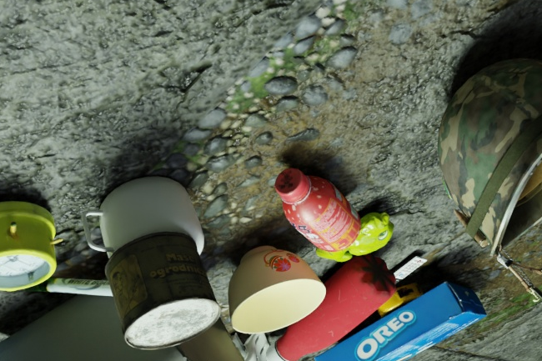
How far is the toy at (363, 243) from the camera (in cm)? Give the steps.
Edge pixels: (322, 257), (387, 213)
Real size: about 9.7 cm
Apparent size = sqrt((387 - 322)^2 + (257 - 213)^2) = 78 px
Focal length: about 770 px
Distance from the camera = focal length * real size / apparent size = 770 * 9.7 / 78 = 95.8 cm
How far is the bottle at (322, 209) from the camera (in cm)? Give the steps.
Edge pixels: (280, 172), (351, 244)
Real size: about 10.8 cm
Apparent size = sqrt((351 - 280)^2 + (244 - 172)^2) = 101 px
Distance from the camera = focal length * real size / apparent size = 770 * 10.8 / 101 = 82.3 cm
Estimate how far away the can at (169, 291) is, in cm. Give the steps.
Edge pixels: (144, 236), (180, 343)
Real size: about 10.5 cm
Apparent size = sqrt((180 - 144)^2 + (343 - 236)^2) = 113 px
Distance from the camera = focal length * real size / apparent size = 770 * 10.5 / 113 = 71.5 cm
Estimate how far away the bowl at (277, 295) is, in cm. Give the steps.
Edge pixels: (228, 291), (326, 291)
Real size: about 11.6 cm
Apparent size = 326 - 228 = 98 px
Distance from the camera = focal length * real size / apparent size = 770 * 11.6 / 98 = 91.1 cm
